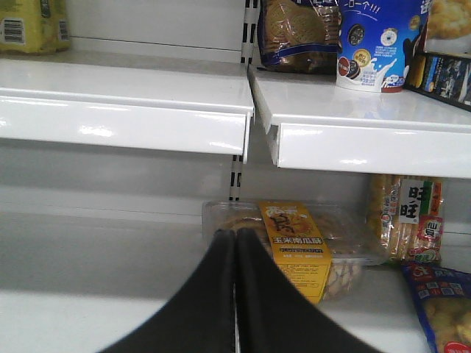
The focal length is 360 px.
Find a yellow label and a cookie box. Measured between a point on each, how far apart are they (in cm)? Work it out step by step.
Yellow label: pixel (302, 254), depth ≈ 45.3 cm
Cookie box: pixel (355, 249), depth ≈ 47.8 cm
Difference across the image ≈ 7.4 cm
Depth difference = 47.8 - 45.3 = 2.5 cm
Distance = sqrt(difference across the image^2 + depth difference^2) = sqrt(7.4^2 + 2.5^2) = 7.8 cm
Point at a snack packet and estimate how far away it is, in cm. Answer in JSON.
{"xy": [440, 290], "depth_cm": 49.8}
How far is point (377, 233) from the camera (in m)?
0.588
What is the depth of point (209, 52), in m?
0.569
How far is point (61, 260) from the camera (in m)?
0.558
